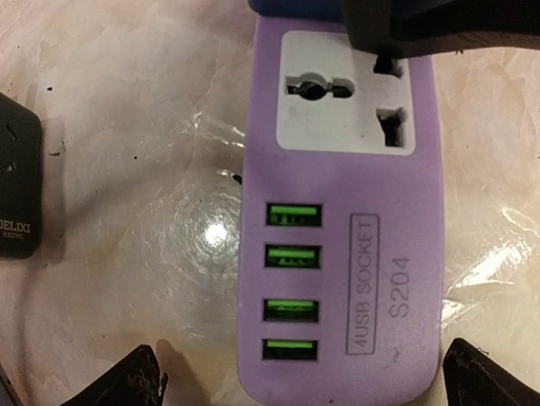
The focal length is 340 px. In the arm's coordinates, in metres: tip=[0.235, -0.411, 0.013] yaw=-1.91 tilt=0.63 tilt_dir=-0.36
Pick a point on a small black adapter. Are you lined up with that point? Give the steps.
Small black adapter: at (16, 126)
Spot straight below the gripper: (300, 366)
Gap right in the image ≈ -0.101 m
Gap up in the image ≈ 0.078 m
Image right, in the arm's axes = (cos(yaw), sin(yaw)) = (cos(-1.91), sin(-1.91)) = (-0.333, -0.943)
Image up, in the arm's axes = (-sin(yaw), cos(yaw)) = (0.943, -0.333)
Move = gap right × image right + gap up × image up = -0.101 × (-0.333, -0.943) + 0.078 × (0.943, -0.333) = (0.107, 0.069) m
New position = tip + move = (0.235, -0.411) + (0.107, 0.069) = (0.342, -0.342) m
Length of the move = √(0.107² + 0.069²) = 0.127 m
Lined up (within 0.02 m)? 0.127 ≥ 0.02, so no
